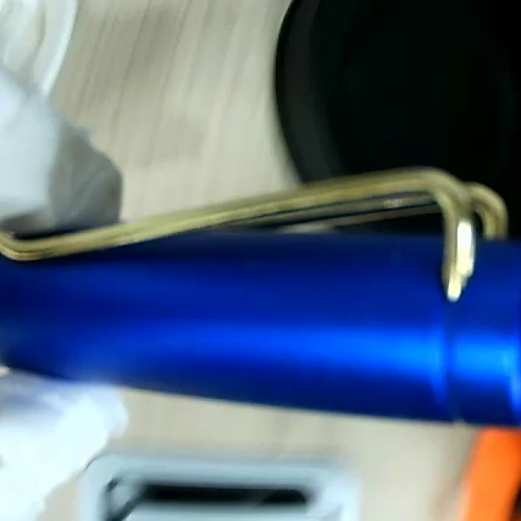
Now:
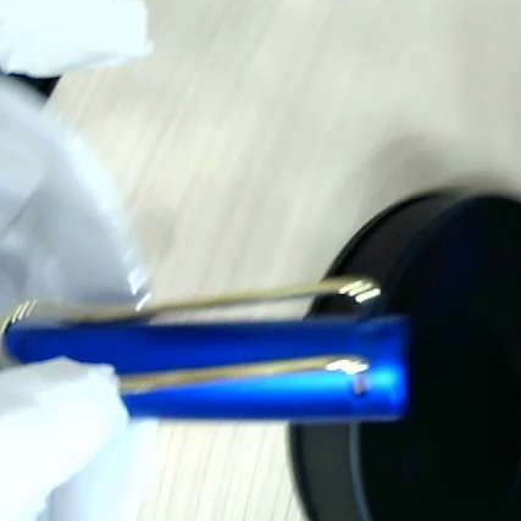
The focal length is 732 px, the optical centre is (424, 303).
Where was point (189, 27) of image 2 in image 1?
out of view
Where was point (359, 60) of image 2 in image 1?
out of view
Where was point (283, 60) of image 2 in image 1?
out of view
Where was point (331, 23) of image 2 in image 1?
out of view
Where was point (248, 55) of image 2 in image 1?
out of view
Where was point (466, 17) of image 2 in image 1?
out of view
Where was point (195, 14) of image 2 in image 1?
out of view
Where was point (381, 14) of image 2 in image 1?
out of view
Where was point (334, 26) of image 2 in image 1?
out of view
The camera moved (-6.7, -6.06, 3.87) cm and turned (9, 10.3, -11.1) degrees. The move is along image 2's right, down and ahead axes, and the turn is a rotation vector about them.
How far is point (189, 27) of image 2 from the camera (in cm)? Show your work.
In image 1: out of view, so can't triangulate
Depth by eye ≈ 14.0 cm
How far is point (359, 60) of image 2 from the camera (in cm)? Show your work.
In image 1: out of view, so can't triangulate
Depth by eye ≈ 17.5 cm
